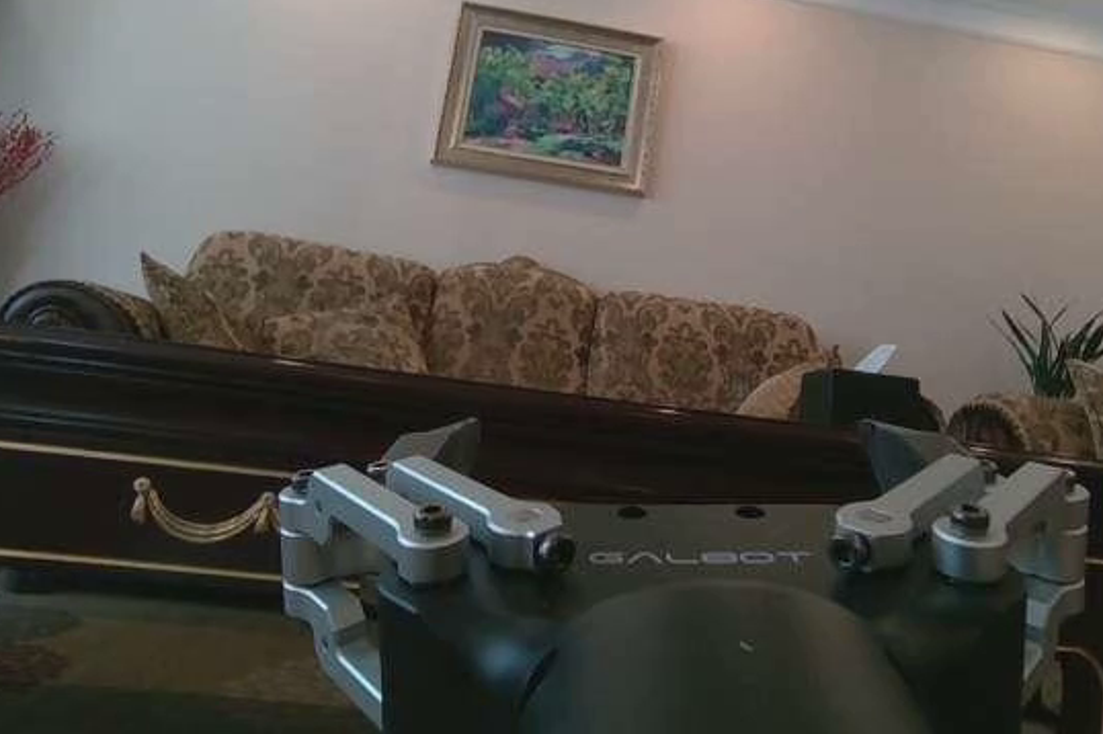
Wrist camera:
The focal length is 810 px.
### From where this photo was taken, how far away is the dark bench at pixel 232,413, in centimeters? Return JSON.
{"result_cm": 74.8}

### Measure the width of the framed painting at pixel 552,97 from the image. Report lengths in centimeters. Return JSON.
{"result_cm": 82.3}

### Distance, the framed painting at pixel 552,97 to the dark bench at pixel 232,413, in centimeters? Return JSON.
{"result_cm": 253.6}

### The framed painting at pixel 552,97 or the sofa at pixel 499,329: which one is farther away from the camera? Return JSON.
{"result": "framed painting"}

